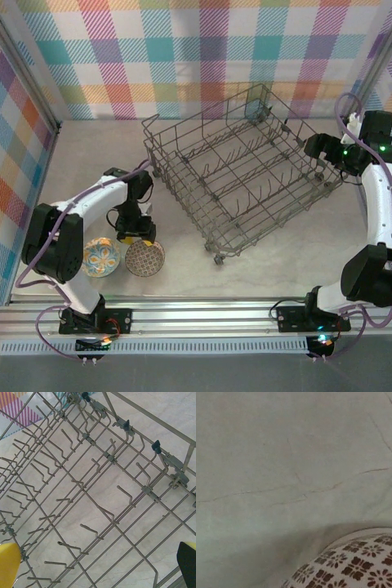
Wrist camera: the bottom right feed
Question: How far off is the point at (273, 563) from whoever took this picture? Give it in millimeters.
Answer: Depth: 152 mm.

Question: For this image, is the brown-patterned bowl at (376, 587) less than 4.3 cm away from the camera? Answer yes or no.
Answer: No

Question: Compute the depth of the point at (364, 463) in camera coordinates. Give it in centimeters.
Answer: About 12 cm from the camera.

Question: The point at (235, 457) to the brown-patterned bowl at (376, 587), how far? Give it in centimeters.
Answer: Roughly 6 cm.

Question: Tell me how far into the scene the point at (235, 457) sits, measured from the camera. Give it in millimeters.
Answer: The point at (235, 457) sits about 117 mm away.

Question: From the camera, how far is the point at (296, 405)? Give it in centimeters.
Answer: Roughly 11 cm.

